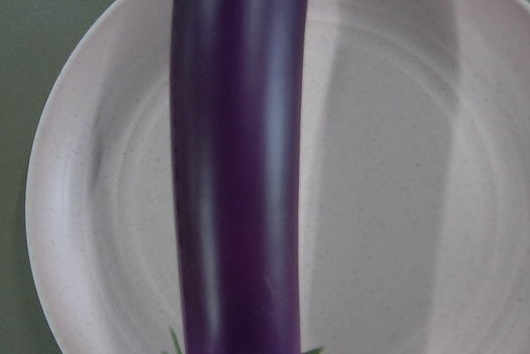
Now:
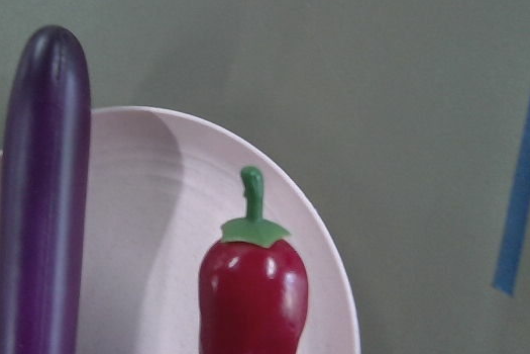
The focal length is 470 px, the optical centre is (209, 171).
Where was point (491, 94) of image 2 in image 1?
out of view
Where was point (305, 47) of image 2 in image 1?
out of view
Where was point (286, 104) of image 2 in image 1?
out of view
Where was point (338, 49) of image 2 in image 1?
out of view
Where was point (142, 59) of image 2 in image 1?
out of view
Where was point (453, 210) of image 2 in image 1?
out of view
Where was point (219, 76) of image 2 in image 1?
out of view
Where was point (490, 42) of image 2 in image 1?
out of view
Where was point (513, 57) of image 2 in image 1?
out of view
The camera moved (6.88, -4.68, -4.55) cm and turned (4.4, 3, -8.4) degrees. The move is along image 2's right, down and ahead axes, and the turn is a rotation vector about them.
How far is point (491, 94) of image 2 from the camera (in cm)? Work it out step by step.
Same point in image 1: out of view, so can't triangulate
Depth by eye ≈ 25.6 cm
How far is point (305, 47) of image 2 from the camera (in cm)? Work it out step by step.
Same point in image 1: out of view, so can't triangulate
Depth by eye ≈ 27.5 cm
